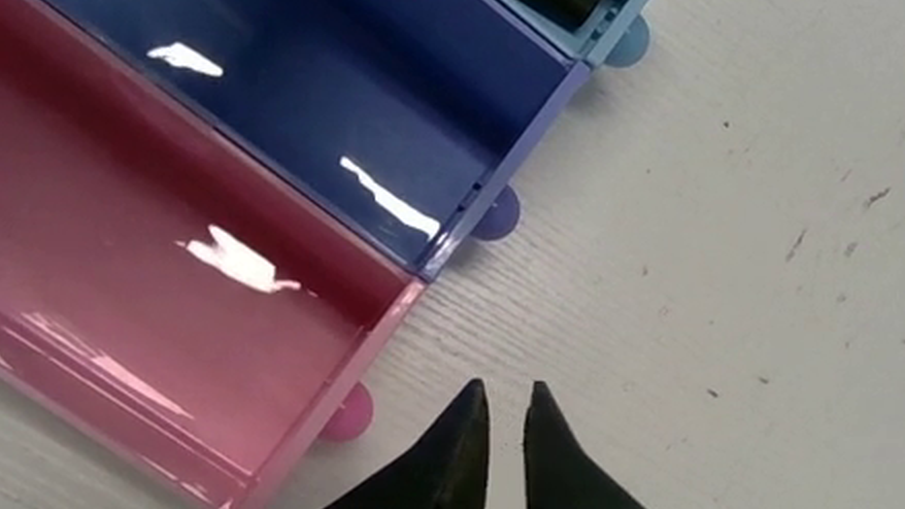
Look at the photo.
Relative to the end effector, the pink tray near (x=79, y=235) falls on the left.
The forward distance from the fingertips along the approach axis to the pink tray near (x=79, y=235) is 9.0 cm.
